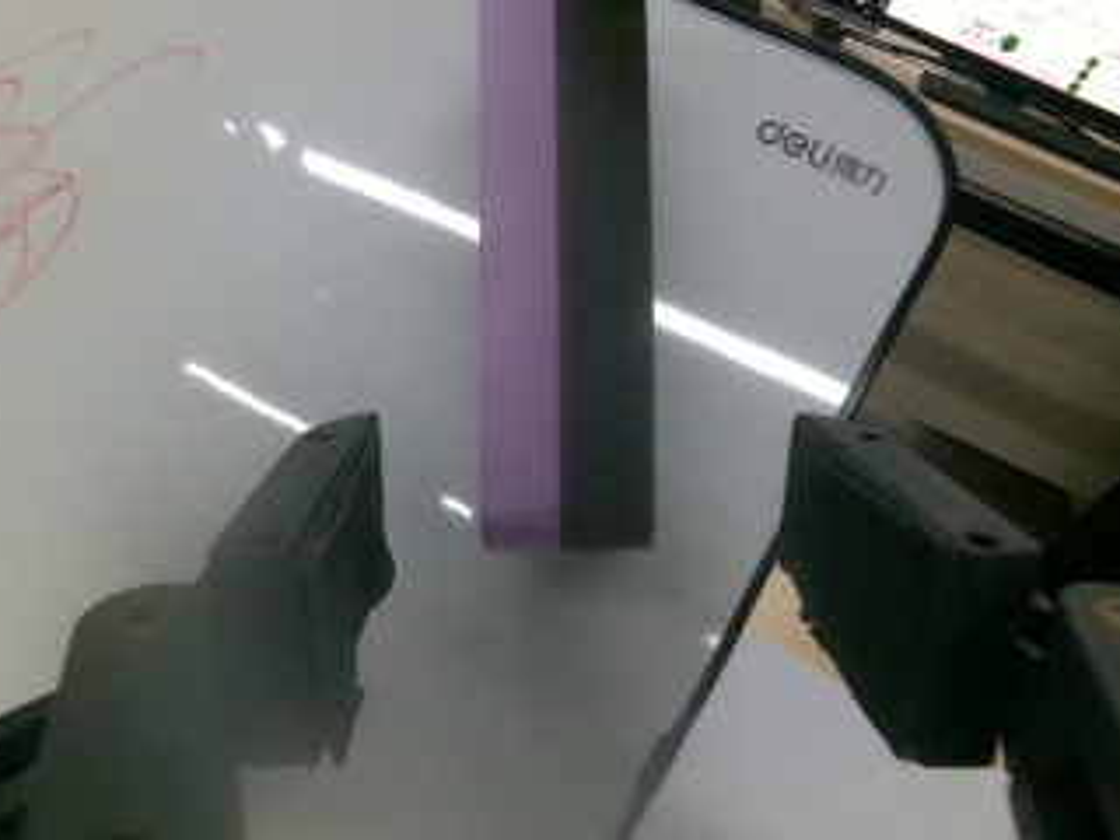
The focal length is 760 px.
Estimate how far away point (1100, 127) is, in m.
1.40
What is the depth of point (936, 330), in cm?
137.1
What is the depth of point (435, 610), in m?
0.17
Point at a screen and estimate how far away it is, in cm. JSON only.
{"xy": [1107, 54], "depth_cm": 132.5}
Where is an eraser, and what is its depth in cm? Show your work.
Location: (565, 264)
Edges: (481, 276), (652, 276)
Size in pixels = 652 - 481 = 171 px
True size ≈ 2.7 cm
Distance = focal length · true size / size in pixels = 760 · 2.7 / 171 = 12.0 cm
